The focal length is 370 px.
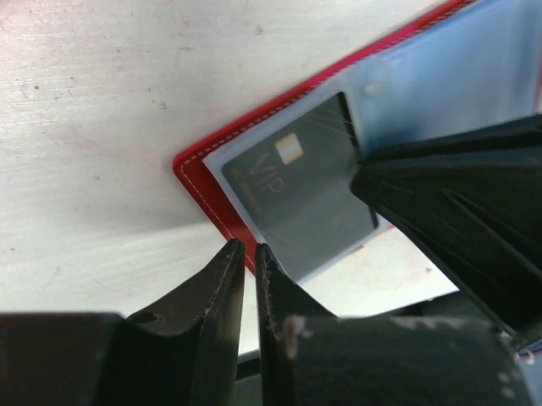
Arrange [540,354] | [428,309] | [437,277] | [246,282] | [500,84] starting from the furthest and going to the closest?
[540,354], [428,309], [437,277], [246,282], [500,84]

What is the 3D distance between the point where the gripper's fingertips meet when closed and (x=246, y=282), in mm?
51

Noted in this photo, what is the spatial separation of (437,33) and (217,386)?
0.140 meters

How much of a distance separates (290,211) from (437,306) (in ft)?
0.624

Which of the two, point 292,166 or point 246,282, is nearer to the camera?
point 292,166

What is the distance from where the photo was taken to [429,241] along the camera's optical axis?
14.2 centimetres

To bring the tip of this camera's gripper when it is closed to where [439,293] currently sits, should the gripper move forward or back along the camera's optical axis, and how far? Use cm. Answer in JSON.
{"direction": "forward", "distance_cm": 12.8}

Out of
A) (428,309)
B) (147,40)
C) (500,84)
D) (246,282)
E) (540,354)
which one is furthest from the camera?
(540,354)

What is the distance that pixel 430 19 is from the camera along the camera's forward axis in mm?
136

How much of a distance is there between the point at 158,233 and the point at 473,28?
0.149 meters

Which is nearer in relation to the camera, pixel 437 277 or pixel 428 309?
pixel 437 277

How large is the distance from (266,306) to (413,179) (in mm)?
82

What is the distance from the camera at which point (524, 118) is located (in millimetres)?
135

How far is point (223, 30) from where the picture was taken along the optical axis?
4.53 inches

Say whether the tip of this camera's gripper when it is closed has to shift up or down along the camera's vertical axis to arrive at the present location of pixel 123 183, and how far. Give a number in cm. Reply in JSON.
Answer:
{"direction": "up", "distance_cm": 2.6}

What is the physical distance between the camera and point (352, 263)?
21.7 centimetres

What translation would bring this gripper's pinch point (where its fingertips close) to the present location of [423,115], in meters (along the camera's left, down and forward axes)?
(-0.074, -0.056, 0.009)

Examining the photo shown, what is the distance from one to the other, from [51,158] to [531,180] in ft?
0.503

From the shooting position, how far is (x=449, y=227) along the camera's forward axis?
0.135 metres

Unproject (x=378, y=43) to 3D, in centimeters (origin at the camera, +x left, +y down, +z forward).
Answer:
(-3.9, -5.8, 13.4)

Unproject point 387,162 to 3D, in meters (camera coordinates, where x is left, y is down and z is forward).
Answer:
(-0.046, -0.016, 0.146)

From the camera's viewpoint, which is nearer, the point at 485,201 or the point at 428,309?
the point at 485,201

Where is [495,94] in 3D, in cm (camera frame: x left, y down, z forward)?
(-9.9, -4.8, 16.3)

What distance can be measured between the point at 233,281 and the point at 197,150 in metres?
0.051

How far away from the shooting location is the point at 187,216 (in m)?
0.155

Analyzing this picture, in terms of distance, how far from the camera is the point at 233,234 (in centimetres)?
16.5

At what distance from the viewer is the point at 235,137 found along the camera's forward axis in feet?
0.444
